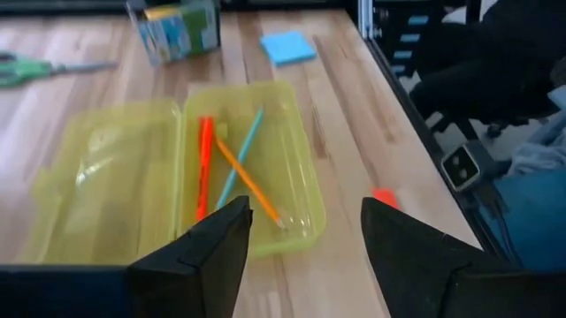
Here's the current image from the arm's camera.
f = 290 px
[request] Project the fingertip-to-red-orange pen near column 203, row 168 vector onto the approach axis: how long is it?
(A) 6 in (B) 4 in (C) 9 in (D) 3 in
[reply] C
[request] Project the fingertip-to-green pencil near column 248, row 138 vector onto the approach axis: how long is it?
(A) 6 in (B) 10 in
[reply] B
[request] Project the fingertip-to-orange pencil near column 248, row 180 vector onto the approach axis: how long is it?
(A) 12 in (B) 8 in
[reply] B
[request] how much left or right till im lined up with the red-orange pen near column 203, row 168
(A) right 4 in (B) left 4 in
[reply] B
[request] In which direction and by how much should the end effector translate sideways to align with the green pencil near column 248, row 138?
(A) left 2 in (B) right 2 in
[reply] A
